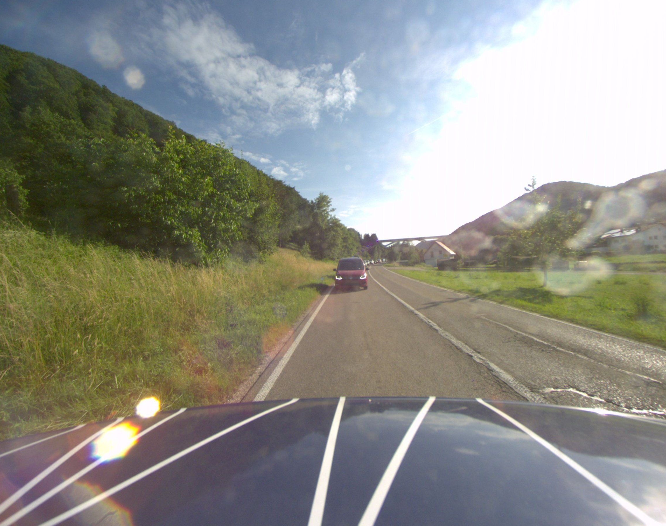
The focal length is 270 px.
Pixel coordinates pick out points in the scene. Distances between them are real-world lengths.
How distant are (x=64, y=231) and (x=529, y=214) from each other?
2348cm

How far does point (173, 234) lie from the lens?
10332 mm

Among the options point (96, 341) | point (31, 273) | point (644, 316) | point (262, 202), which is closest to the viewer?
point (96, 341)

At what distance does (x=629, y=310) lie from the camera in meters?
7.47

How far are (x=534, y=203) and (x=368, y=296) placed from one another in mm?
13103

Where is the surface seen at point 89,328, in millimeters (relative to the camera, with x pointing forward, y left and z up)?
(4469, 3936, -1071)

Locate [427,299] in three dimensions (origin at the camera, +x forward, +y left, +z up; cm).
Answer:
(1063, -385, -148)

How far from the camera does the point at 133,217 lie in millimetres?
9447

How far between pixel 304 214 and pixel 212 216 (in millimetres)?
40302

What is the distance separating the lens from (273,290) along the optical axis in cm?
1223

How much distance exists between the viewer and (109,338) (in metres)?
4.41

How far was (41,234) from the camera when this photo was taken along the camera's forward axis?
796 centimetres

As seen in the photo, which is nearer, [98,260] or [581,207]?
[98,260]

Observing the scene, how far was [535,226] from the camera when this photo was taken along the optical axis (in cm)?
1604

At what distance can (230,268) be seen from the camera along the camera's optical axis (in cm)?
1509

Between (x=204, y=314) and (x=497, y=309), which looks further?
(x=497, y=309)

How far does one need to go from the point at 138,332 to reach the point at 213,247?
8.22 meters

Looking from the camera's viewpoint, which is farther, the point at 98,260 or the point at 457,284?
the point at 457,284

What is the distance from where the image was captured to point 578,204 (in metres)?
15.2

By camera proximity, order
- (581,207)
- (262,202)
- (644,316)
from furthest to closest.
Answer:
1. (262,202)
2. (581,207)
3. (644,316)

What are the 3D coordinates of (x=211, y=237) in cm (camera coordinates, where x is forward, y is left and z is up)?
(1198, 533, 111)

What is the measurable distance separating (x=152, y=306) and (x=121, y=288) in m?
1.98

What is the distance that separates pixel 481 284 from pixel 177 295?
17874 mm
